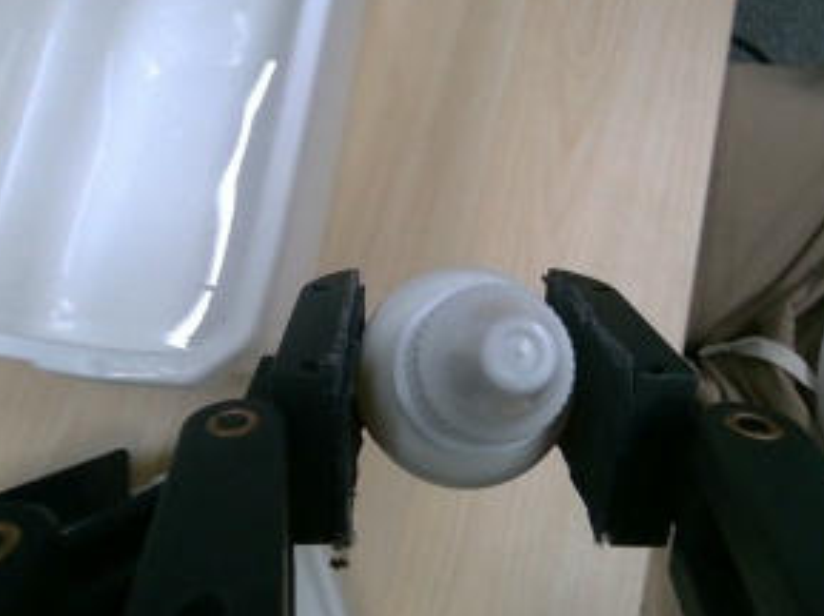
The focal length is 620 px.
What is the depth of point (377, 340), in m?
0.090
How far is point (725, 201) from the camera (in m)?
0.390
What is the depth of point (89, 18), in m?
0.314
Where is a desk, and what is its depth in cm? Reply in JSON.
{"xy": [508, 109], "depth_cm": 30.7}
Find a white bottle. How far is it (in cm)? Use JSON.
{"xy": [466, 375], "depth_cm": 7.8}
